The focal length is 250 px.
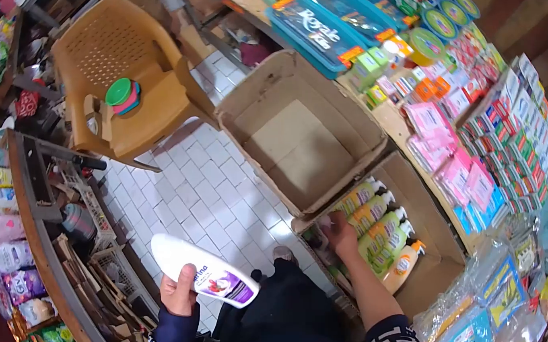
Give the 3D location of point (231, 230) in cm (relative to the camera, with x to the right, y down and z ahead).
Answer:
(-23.2, 32.2, 130.5)

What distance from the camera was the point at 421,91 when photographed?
47.0cm

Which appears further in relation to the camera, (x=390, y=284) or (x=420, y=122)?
(x=390, y=284)

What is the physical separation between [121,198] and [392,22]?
168.0cm

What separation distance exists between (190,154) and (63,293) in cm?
102.1

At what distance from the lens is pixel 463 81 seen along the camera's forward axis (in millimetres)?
502

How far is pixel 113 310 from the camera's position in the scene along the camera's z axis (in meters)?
0.773

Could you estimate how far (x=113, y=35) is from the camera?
2.842 ft

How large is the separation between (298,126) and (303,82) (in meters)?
0.181

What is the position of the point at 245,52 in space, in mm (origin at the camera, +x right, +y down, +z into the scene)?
(-140, -620, 1179)

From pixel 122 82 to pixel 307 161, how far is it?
98.5 cm

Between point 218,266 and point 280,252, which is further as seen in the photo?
point 280,252

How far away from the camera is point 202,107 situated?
103.7 centimetres

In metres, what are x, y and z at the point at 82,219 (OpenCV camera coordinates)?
(-0.931, 0.219, 0.917)

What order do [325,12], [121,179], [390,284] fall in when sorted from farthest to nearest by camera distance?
[121,179] > [390,284] > [325,12]

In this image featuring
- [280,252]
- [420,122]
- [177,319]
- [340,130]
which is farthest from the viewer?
[280,252]

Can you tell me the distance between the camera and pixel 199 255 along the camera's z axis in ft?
0.978

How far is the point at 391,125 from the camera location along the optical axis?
53.9cm

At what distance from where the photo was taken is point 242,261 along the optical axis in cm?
125.3

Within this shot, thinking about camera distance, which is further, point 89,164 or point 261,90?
point 89,164

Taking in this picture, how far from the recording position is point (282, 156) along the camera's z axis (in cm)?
88.7

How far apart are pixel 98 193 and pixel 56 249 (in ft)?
2.478

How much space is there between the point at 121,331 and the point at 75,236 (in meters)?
0.510
